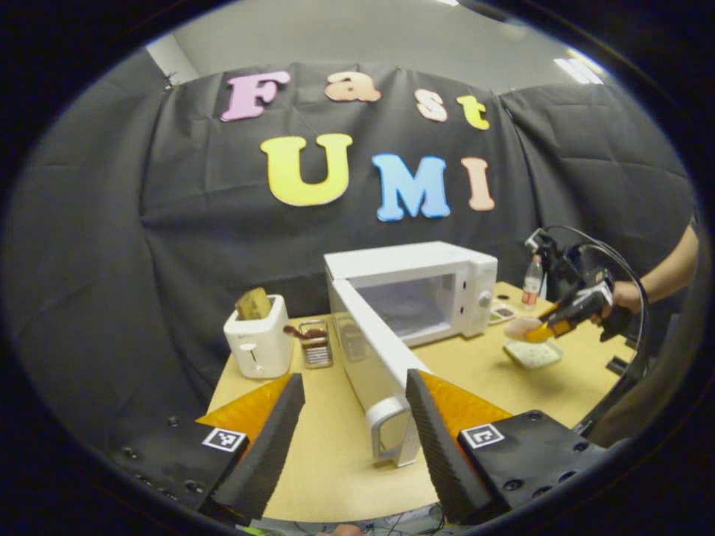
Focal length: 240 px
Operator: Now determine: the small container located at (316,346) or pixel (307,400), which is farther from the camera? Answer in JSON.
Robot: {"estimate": "small container located at (316,346)"}
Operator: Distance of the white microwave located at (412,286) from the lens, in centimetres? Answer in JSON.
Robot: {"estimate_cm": 77.4}
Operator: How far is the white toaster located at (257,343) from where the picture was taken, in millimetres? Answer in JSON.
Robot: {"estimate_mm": 487}
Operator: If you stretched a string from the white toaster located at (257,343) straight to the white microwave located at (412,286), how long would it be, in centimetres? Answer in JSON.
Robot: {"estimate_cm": 52.0}
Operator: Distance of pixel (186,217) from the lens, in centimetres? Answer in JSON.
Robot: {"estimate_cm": 67.4}
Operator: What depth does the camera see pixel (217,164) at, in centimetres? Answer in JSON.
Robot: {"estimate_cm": 67.6}
